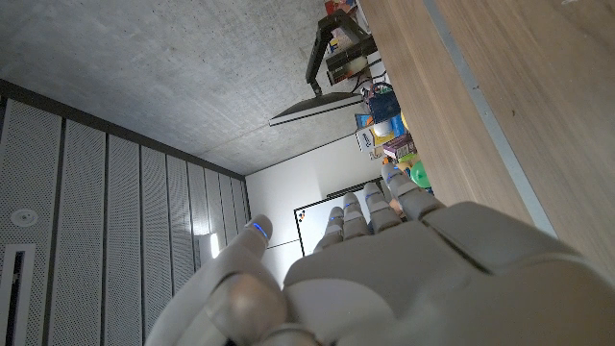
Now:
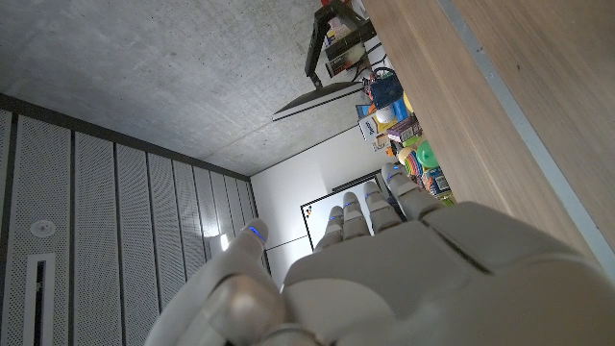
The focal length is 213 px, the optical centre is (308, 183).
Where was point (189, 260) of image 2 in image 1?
[177, 258]
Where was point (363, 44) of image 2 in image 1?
[365, 57]
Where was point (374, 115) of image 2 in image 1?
[371, 128]
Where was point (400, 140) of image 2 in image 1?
[395, 157]
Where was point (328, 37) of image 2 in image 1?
[330, 46]
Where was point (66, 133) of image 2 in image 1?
[57, 120]
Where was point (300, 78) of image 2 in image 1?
[301, 83]
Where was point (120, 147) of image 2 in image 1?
[113, 138]
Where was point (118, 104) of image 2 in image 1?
[113, 94]
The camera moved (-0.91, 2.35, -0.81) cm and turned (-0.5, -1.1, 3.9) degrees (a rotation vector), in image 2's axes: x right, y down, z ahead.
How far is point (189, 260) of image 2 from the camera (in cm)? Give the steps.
In image 1: (177, 258)
Lens distortion: small, but non-square pixels can throw off triangulation
Depth by eye ~ 155.5 cm
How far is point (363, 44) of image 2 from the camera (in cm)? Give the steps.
In image 1: (365, 57)
Lens distortion: small, but non-square pixels can throw off triangulation
Depth by eye ~ 97.3 cm
